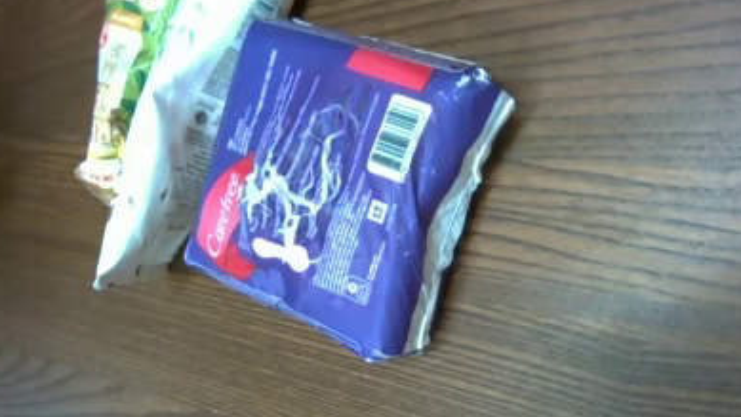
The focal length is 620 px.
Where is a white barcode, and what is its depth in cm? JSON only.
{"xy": [406, 115], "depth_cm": 24.8}
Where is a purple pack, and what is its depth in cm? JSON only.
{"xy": [364, 119], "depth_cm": 25.5}
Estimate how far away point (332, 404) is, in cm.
33.9
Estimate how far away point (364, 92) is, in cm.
25.5
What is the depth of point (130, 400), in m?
0.415
